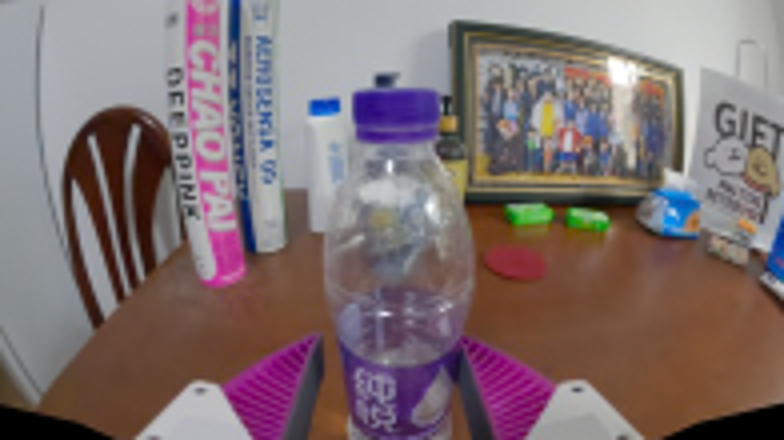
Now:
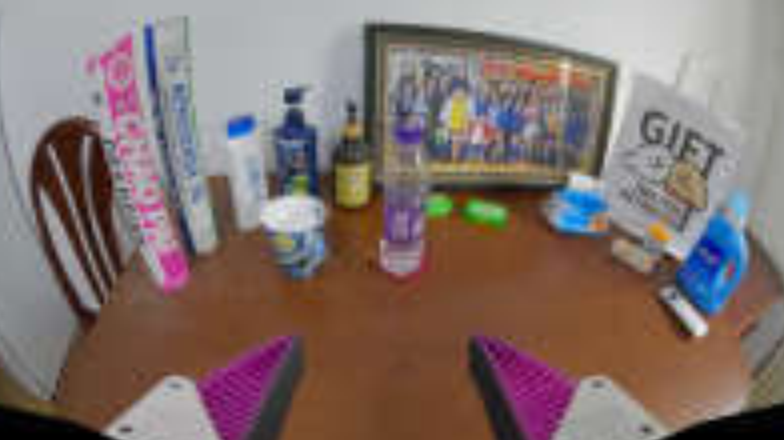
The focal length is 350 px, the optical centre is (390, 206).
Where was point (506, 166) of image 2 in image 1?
[596, 177]
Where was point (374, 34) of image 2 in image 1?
[461, 32]
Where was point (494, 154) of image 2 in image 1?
[585, 162]
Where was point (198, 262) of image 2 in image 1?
[258, 259]
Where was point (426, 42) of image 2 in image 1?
[512, 43]
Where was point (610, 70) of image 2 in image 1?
[675, 74]
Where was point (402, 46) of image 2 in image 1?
[489, 47]
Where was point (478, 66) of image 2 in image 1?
[561, 70]
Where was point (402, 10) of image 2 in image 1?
[483, 15]
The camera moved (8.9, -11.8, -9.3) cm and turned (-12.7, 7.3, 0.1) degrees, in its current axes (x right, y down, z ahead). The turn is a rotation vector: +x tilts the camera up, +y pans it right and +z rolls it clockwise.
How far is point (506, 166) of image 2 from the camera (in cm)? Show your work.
Match in image 1: (596, 177)
Lens distortion: too large to triangulate
Depth by eye ~ 75.5 cm
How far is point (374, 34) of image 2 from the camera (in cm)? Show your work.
Match in image 1: (461, 32)
Lens distortion: too large to triangulate
Depth by eye ~ 59.9 cm
